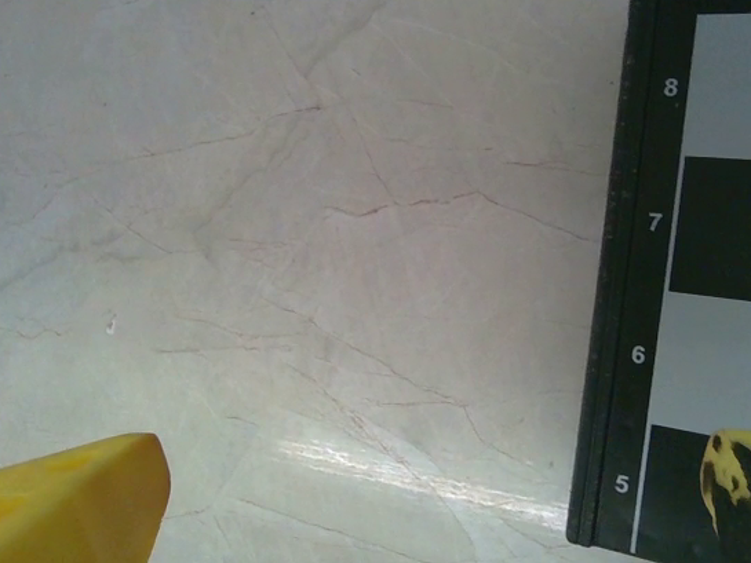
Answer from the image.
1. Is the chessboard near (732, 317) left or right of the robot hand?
right
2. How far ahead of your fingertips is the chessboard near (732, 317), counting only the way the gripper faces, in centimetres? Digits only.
6.1
